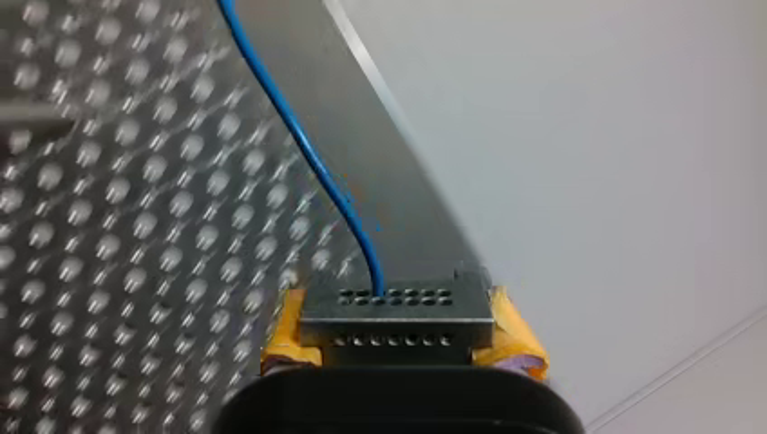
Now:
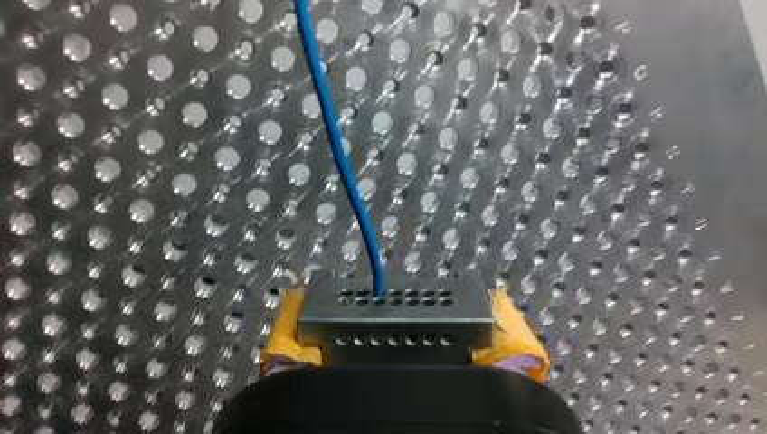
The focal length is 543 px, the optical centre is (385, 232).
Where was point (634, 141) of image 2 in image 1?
hidden
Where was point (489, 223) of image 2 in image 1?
hidden
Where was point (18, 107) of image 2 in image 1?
out of view
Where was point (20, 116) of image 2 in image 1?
out of view
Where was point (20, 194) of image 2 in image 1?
out of view
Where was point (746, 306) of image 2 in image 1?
out of view
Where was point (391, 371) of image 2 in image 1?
on the gripper
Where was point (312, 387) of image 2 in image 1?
on the gripper
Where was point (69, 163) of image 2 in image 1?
out of view
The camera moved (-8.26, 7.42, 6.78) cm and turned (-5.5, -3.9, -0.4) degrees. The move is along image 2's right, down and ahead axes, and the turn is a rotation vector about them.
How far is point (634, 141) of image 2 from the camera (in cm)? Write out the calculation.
Match in image 1: hidden, so can't triangulate
Depth by eye ≈ 23.8 cm
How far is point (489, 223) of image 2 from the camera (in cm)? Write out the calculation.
Match in image 1: hidden, so can't triangulate
Depth by eye ≈ 24.0 cm
